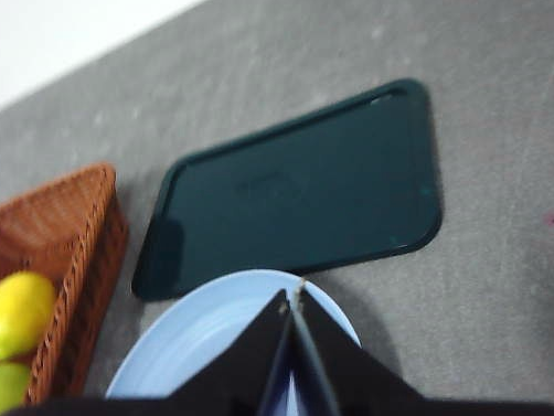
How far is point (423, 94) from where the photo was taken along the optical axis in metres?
0.379

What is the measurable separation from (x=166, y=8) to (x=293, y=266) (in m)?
0.565

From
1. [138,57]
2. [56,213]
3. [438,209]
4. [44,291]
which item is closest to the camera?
[438,209]

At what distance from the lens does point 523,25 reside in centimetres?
37.5

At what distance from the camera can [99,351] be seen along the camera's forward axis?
16.37 inches

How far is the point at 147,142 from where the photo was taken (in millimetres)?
576

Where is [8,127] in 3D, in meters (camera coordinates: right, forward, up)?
(-0.456, 0.864, 0.137)

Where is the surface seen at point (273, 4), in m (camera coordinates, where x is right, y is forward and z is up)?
(-0.005, 0.609, 0.249)

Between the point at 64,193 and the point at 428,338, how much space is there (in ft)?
1.212

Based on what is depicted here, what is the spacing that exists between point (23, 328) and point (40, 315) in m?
0.016

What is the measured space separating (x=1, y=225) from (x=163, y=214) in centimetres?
19.0

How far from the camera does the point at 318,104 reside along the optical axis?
17.66 inches

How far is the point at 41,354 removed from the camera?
34.9 cm

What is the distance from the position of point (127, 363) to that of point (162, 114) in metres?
0.335

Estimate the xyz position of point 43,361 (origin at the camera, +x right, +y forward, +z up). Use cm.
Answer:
(-15.8, 34.5, -10.4)

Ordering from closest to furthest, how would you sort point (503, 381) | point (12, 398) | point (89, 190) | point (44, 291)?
point (503, 381) < point (12, 398) < point (44, 291) < point (89, 190)

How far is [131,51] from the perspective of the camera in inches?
30.30

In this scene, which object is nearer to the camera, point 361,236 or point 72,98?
point 361,236

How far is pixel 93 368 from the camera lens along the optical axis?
0.409 m

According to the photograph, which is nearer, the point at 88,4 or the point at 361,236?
the point at 361,236

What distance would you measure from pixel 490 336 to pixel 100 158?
0.499m

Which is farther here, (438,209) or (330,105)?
(330,105)

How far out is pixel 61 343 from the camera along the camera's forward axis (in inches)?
14.06
